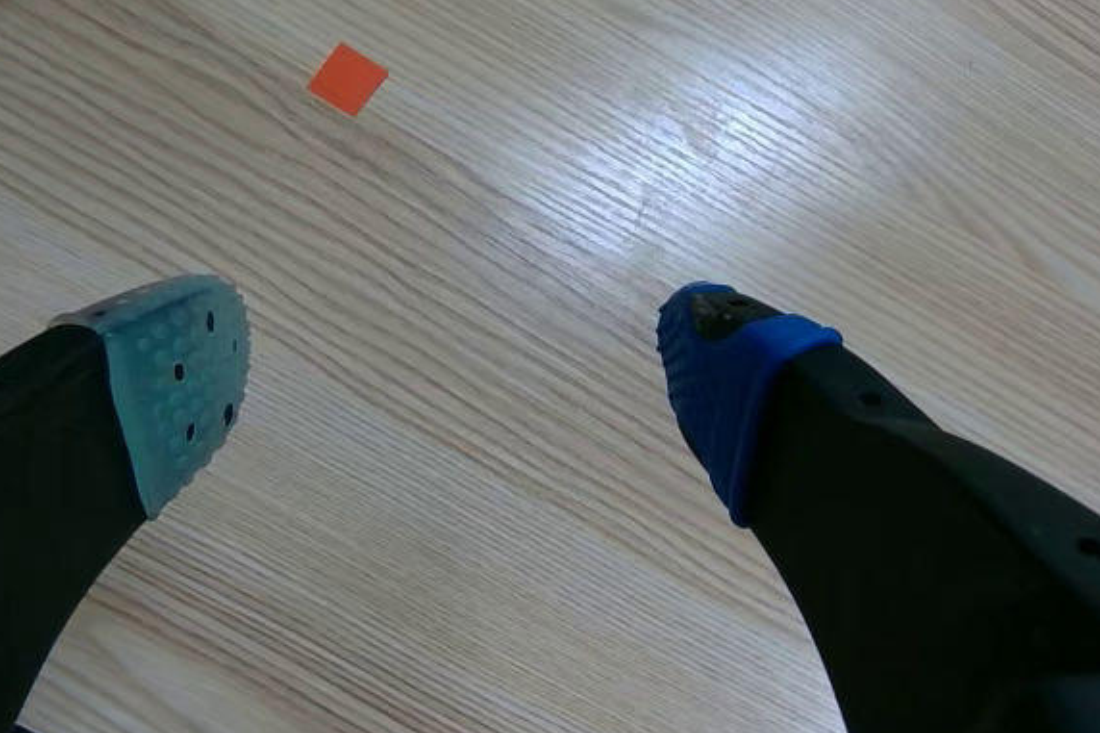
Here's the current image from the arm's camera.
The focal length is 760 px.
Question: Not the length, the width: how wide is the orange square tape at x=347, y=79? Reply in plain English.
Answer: It's about 0.7 in across.

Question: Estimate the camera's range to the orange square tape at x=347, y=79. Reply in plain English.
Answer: I'd say 10.0 in.

